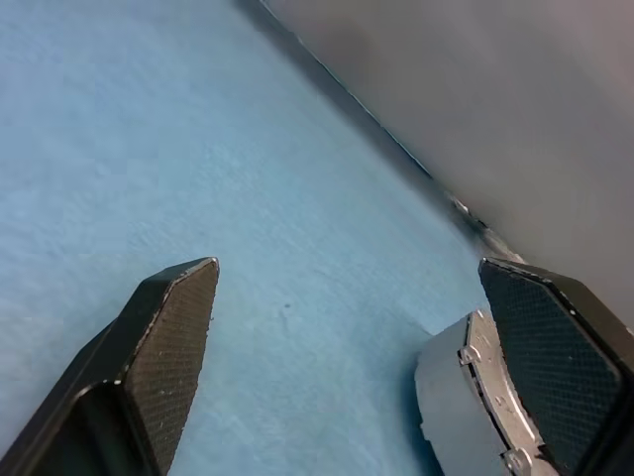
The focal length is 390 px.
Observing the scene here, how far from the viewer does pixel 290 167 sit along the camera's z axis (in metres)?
0.286

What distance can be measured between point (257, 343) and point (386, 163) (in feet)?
1.204

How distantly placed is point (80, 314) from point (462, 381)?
0.146 metres

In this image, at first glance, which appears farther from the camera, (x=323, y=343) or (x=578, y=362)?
(x=323, y=343)

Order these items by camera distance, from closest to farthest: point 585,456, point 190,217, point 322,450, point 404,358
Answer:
1. point 585,456
2. point 322,450
3. point 190,217
4. point 404,358

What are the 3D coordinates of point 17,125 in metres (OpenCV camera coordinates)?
(-0.112, -0.044, 0.142)

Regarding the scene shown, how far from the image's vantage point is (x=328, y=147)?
376mm

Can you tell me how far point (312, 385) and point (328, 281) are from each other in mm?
71

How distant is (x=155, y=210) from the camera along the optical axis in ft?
0.532

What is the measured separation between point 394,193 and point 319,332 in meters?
0.268

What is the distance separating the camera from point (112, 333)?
0.213 ft

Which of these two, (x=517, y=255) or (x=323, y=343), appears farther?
(x=517, y=255)

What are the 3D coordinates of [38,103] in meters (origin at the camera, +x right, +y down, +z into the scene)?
(-0.115, -0.058, 0.156)

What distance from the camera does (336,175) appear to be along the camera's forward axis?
0.339 metres

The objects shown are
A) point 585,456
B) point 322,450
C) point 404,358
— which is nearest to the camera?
point 585,456

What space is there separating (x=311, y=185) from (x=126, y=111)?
0.446ft

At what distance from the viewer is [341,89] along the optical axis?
51.5cm

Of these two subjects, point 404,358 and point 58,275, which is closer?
point 58,275

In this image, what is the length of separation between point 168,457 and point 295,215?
7.20 inches

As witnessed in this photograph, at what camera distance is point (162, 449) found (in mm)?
69

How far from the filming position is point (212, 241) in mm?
175

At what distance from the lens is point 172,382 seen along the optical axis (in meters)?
0.073

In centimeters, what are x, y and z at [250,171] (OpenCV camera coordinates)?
(-4.2, -4.5, 24.0)
